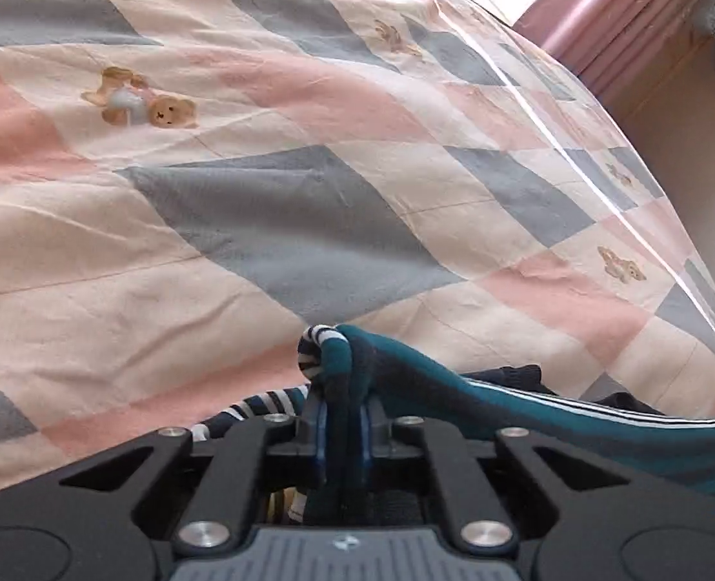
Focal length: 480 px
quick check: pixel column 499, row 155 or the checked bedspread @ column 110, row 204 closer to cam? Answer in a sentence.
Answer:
Of the two, pixel column 499, row 155 and the checked bedspread @ column 110, row 204, the one nearest the camera is the checked bedspread @ column 110, row 204.
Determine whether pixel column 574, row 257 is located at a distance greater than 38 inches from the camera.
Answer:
No.
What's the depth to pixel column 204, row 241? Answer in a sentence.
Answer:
Seen from the camera, pixel column 204, row 241 lies at a depth of 0.230 meters.
